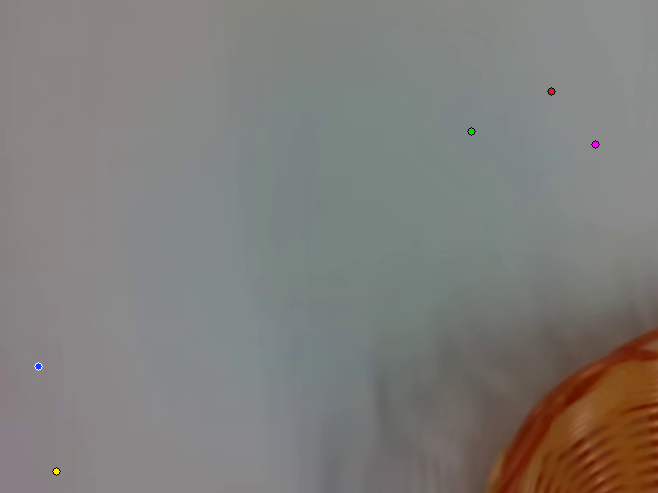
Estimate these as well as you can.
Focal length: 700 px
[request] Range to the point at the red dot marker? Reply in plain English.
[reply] Depth: 8.4 inches.
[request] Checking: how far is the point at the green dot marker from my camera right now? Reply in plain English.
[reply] Around 8.3 inches.
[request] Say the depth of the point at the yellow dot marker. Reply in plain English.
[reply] It's 7.9 inches away.
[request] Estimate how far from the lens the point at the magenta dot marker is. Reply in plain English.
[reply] Somewhere near 8.3 inches.
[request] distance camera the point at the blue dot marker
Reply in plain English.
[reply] Depth: 8.0 inches.
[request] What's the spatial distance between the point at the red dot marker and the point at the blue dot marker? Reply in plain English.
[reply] Somewhere around 6.7 inches.
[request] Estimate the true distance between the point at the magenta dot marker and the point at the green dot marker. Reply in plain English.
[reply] It comes to 1.4 inches.
